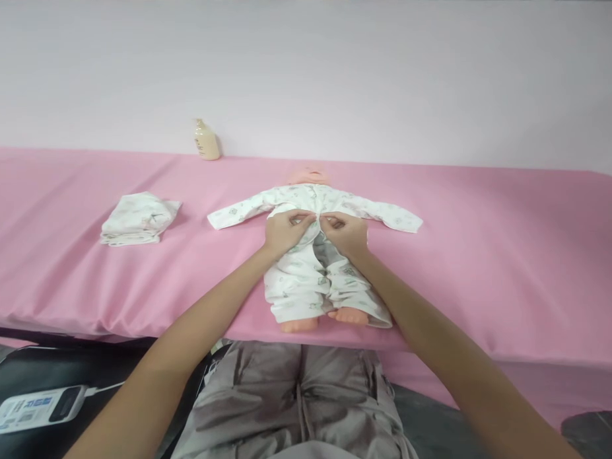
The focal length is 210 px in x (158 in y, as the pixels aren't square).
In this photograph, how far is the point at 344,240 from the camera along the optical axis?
329 mm

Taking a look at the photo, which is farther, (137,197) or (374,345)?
(137,197)

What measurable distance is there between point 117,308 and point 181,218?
0.874 ft

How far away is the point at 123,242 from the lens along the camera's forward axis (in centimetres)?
39.0

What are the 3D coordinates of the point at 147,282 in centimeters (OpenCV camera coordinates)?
(-26.8, 11.9, 32.4)

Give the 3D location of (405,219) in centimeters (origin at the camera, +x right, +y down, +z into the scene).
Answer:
(23.0, -2.9, 50.3)

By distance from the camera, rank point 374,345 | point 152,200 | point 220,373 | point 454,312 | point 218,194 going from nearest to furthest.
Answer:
1. point 374,345
2. point 454,312
3. point 220,373
4. point 152,200
5. point 218,194

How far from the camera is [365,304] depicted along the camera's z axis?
293 millimetres

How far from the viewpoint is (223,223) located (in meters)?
0.45

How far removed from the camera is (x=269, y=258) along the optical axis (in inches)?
12.30

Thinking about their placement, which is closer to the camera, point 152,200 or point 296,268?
point 296,268

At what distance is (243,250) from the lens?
410mm

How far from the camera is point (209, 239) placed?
41.9 cm

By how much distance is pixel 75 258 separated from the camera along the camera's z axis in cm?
35.1

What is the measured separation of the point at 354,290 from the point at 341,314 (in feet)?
0.16

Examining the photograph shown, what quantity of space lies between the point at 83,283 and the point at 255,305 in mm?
300

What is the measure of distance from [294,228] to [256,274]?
0.11 meters

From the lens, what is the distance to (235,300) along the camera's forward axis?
277mm

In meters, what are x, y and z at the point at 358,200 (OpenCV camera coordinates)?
(0.113, -0.083, 0.464)

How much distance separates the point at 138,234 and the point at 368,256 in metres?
0.45

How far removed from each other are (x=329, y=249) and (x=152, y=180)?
0.63 meters

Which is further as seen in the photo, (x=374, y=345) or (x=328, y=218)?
(x=328, y=218)

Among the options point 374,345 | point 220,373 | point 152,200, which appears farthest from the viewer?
point 152,200
